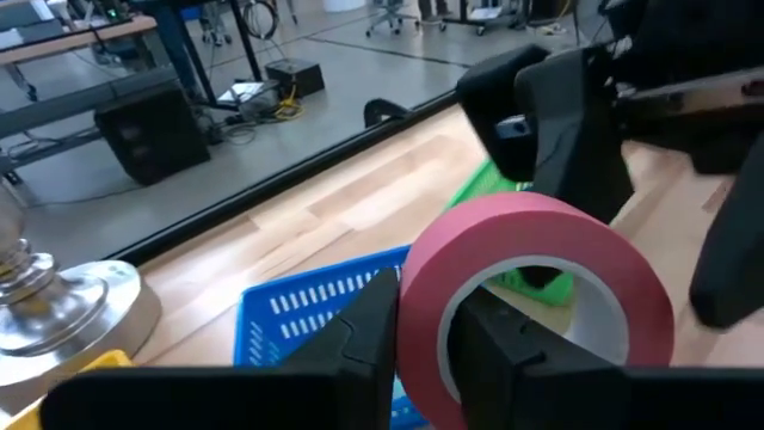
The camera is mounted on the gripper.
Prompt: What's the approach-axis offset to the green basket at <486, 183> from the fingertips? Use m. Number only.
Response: 0.255

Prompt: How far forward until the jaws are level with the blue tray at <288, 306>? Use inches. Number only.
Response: 5.7

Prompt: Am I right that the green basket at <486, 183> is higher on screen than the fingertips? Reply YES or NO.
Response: YES

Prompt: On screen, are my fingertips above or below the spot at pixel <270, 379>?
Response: above

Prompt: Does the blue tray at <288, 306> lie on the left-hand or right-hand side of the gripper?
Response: left

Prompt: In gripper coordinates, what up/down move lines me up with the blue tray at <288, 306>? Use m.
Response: 0.100 down

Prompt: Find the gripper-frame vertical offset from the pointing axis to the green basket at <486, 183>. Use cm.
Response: 3.7 down

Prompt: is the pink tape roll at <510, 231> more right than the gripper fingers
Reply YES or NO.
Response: YES

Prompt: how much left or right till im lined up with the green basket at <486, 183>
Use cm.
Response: 8.3 right

